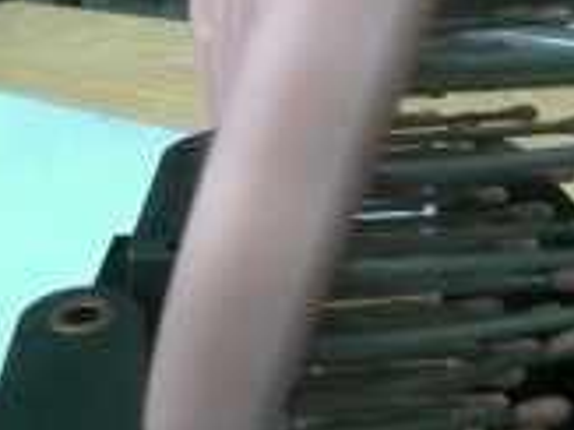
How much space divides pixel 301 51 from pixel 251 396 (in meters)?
0.025

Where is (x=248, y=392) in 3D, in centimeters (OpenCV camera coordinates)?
(-0.3, 1.2, 5.5)

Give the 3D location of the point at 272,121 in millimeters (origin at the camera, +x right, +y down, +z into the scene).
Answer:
(-1, -6, 48)

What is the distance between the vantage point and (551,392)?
76 mm

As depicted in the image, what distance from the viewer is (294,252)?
0.050 m

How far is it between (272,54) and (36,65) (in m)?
0.483

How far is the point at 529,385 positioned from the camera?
0.075 metres

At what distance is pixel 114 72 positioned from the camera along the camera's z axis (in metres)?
0.466

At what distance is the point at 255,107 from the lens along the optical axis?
4.8 cm

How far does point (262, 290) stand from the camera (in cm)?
5.1

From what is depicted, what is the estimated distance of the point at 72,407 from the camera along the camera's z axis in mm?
63

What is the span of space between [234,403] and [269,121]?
0.021m

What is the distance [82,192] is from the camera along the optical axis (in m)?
0.383

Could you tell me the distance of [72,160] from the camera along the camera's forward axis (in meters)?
0.399

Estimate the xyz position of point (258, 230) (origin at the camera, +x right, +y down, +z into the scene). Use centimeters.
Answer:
(-0.2, 0.1, 5.0)
